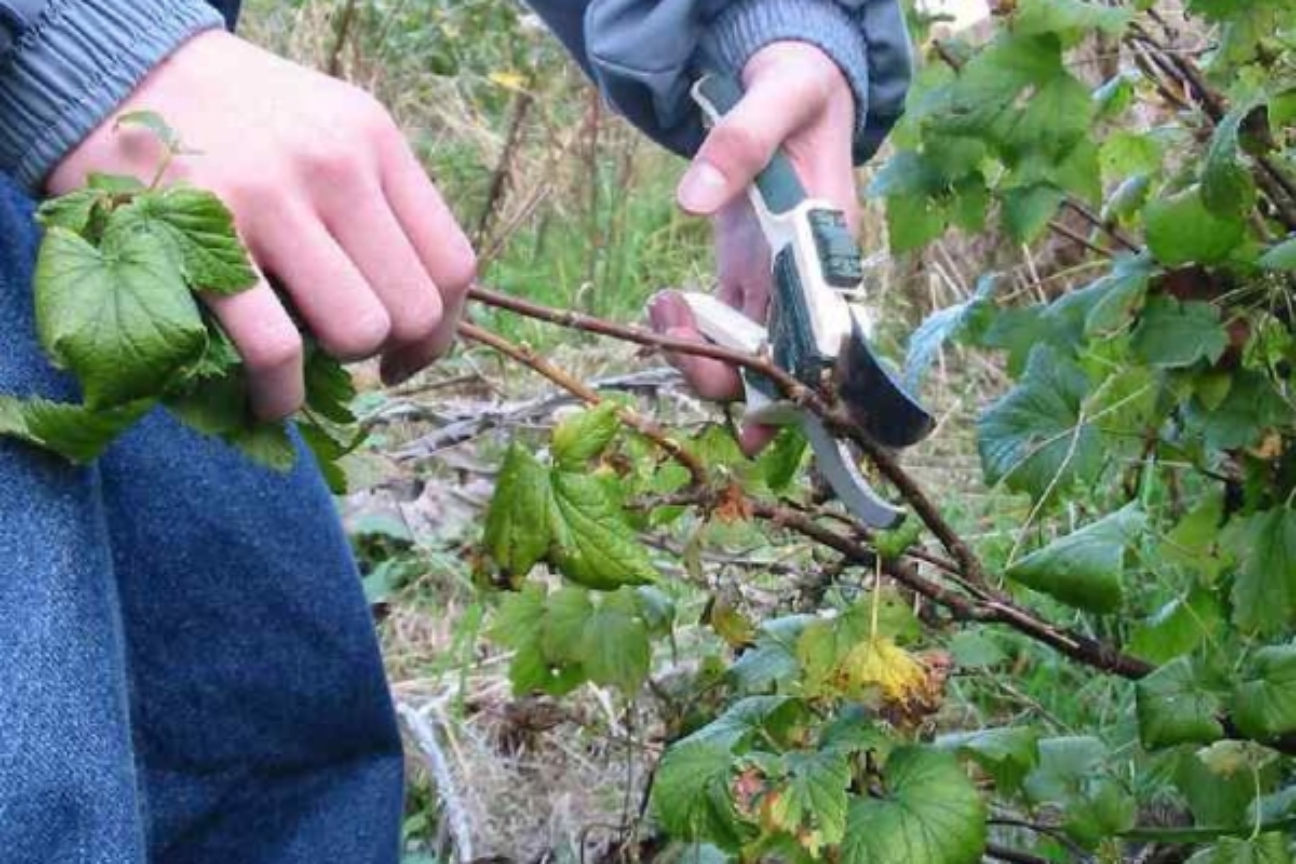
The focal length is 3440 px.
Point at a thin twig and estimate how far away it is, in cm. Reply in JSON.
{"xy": [588, 396], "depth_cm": 136.0}
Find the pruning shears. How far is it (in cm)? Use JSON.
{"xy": [811, 325], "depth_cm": 134.4}
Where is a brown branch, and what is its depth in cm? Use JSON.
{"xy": [785, 385], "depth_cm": 133.0}
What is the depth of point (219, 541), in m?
1.472
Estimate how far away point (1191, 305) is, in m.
1.561
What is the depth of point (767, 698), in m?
1.414
